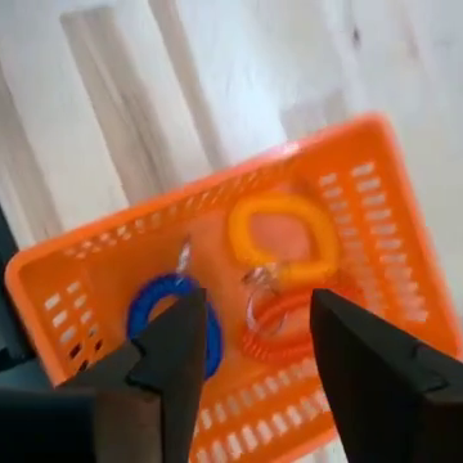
(1) From where the fingers are now, what move reaches the orange basket at pixel (394,193)? Give all three directions. (in mm)
Solution: 60 millimeters right, 11 millimeters up and 70 millimeters forward.
